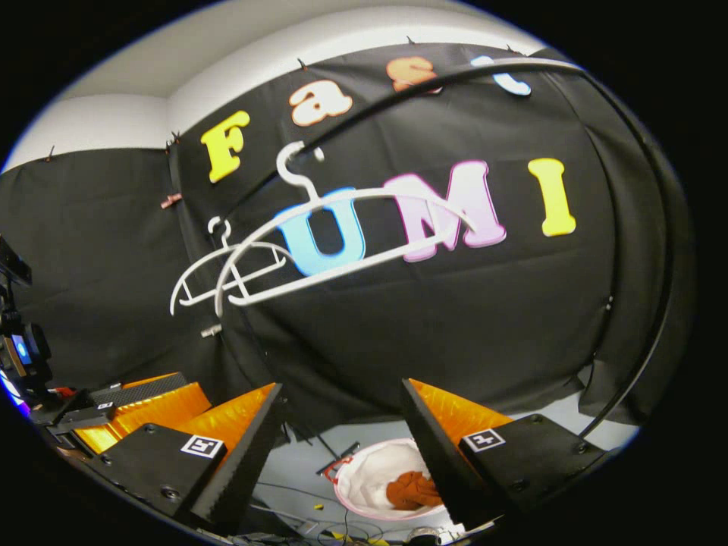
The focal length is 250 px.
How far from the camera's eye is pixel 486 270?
0.705 meters

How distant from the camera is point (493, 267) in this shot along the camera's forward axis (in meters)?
0.698

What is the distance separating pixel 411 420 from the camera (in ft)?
0.381

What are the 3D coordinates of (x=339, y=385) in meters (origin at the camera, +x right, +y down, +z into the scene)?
(-0.098, 0.563, 0.961)

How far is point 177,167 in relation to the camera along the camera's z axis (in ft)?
2.597

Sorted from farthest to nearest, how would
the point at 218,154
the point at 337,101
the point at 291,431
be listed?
the point at 291,431 > the point at 218,154 > the point at 337,101

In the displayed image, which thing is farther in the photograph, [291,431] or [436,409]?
[291,431]

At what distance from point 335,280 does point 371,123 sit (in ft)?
2.000

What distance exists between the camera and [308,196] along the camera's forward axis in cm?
74.9

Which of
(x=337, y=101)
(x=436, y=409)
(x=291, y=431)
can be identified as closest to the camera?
(x=436, y=409)

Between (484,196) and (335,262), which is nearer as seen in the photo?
(484,196)

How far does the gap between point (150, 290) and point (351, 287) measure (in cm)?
80.9

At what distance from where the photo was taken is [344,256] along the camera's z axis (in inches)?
30.63

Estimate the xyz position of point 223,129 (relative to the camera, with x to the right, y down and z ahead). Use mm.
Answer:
(-558, -691, 711)

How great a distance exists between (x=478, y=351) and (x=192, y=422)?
0.905 m

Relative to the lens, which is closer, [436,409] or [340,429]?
[436,409]

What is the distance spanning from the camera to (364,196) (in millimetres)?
260

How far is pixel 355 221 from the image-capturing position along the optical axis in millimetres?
741

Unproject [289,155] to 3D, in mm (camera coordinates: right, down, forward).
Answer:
(-86, -162, 251)

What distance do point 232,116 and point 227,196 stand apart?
0.413m

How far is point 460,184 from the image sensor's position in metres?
0.649

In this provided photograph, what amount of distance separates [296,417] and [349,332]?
26.46 inches

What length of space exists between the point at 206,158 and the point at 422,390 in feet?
3.718
